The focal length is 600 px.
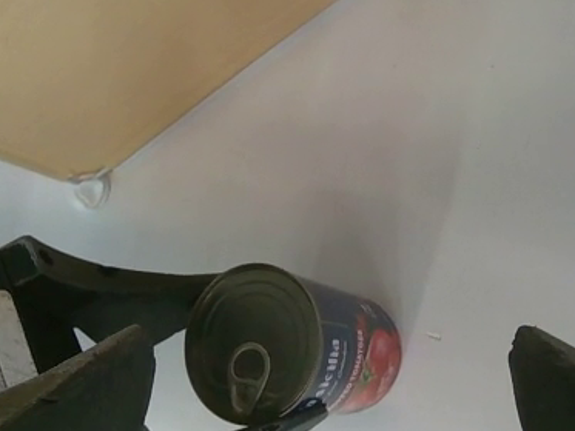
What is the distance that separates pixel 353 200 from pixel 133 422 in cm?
27.2

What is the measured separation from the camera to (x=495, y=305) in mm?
326

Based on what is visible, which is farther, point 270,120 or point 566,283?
point 270,120

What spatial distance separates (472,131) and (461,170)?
0.080 feet

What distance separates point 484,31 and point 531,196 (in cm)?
11.1

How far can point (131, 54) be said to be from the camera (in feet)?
1.328

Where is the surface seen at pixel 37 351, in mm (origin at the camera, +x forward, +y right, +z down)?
(223, -91, 50)

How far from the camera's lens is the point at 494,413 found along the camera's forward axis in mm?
311

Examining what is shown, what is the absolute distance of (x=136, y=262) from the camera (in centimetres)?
46.9

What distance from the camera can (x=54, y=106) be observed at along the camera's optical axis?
1.374ft

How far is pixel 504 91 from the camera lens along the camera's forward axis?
0.355 m

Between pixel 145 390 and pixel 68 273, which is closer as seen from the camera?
pixel 145 390

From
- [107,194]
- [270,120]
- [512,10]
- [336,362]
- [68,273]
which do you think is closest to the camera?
[68,273]

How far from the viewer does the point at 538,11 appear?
0.358m

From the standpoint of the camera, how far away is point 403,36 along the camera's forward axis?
400mm

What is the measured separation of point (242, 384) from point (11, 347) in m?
0.116

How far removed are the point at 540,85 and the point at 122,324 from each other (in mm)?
264

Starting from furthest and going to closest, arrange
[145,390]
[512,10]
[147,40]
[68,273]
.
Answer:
[147,40], [512,10], [68,273], [145,390]

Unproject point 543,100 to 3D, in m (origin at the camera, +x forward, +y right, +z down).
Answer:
(0.342, 0.148, -0.066)

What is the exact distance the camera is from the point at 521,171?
0.338 meters

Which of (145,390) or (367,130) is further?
(367,130)

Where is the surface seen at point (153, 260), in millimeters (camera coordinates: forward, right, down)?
(461, -100, 35)

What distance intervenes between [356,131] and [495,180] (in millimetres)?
99
